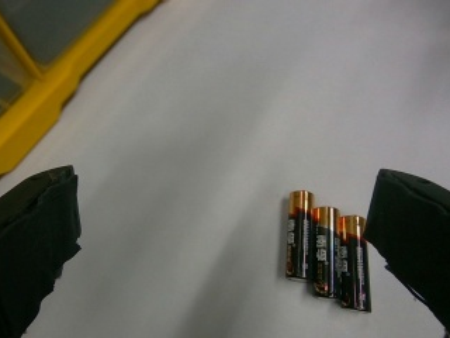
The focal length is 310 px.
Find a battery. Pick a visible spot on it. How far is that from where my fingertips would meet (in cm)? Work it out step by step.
Where the fingertips would meet: at (220, 189), depth ≈ 11.4 cm
Battery: at (300, 197), depth ≈ 17.7 cm
Ahead = object depth - fingertip depth = 17.7 - 11.4 = 6.3 cm
Right of the fingertips ≈ 5.2 cm
Down from the fingertips ≈ 0.9 cm
Distance = √(ahead² + right² + down²) = √(6.3² + 5.2² + 0.9²) = 8.2 cm
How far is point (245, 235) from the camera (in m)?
0.178
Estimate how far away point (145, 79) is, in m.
0.230
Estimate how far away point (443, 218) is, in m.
0.068
